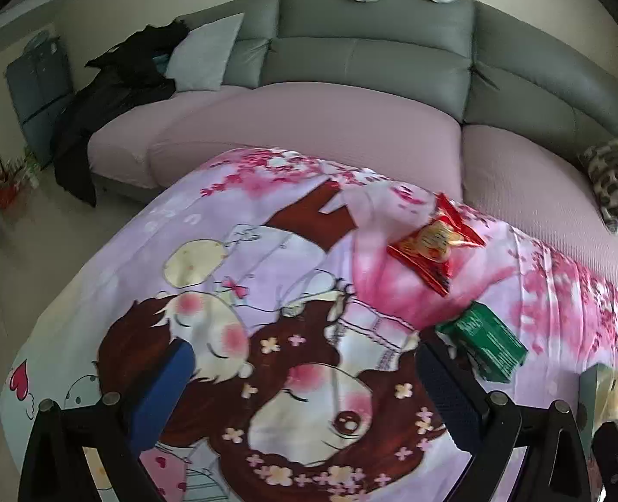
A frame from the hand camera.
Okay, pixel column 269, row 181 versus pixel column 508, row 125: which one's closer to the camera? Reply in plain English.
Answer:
The nearer one is pixel column 269, row 181.
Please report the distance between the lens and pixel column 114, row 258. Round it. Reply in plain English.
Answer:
The camera is 25 cm from pixel column 114, row 258.
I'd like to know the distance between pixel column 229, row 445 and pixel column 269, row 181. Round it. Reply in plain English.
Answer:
roughly 30 cm
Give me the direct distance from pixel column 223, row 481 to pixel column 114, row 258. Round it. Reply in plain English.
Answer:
I get 26 cm.
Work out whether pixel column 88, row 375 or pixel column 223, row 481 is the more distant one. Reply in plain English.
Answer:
Farther: pixel column 88, row 375
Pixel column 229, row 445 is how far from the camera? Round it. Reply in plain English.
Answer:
Somewhere near 14 cm.
